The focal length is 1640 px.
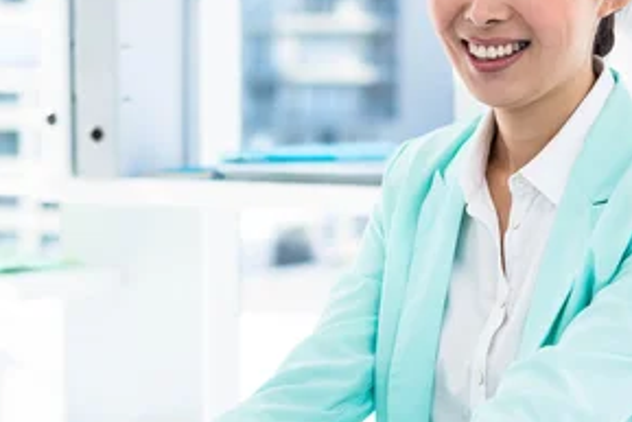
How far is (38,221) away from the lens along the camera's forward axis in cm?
491

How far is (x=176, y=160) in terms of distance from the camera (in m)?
2.56

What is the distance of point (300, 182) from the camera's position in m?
2.24

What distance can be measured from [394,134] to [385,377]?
65.5ft

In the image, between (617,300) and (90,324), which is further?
(90,324)

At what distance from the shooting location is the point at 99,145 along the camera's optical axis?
2.40 m

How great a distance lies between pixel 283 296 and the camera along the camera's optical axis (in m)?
2.83

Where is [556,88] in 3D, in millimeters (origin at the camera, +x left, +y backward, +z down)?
(-233, -1602, -119)

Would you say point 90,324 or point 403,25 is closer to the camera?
point 90,324

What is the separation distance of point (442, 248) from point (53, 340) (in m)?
1.32

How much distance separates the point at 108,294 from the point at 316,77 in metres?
19.0

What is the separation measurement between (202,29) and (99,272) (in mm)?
422

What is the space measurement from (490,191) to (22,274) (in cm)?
104

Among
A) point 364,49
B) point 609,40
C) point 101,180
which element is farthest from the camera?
point 364,49

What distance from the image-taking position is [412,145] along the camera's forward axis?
174 centimetres

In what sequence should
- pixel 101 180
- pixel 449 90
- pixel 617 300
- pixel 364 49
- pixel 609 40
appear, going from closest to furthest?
pixel 617 300
pixel 609 40
pixel 101 180
pixel 449 90
pixel 364 49

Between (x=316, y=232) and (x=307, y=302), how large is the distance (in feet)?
54.7

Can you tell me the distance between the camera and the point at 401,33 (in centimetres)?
2181

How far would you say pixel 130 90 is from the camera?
7.94 feet

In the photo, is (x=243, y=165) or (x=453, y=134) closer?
(x=453, y=134)

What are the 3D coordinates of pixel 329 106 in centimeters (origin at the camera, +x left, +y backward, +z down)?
(-17, -2160, -138)

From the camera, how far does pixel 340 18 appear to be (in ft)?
69.9

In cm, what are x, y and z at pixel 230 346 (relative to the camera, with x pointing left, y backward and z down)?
(14, -263, 22)
